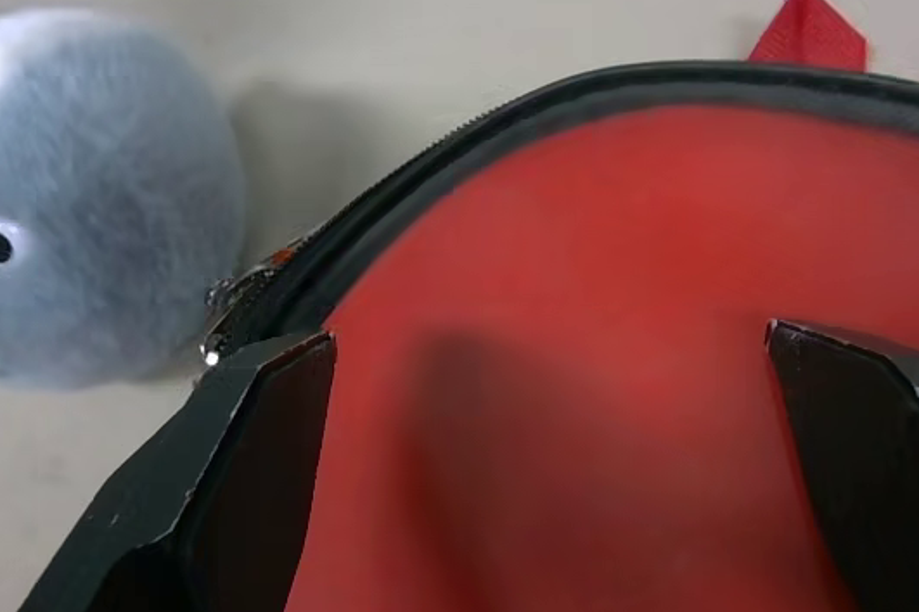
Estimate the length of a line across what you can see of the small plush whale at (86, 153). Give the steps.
True size ≈ 7.6 cm
Edge pixels: (86, 11), (86, 384)
Apparent size = 384 − 11 = 373 px
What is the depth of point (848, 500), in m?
0.081
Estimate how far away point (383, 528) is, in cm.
9.6
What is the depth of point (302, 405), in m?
0.085
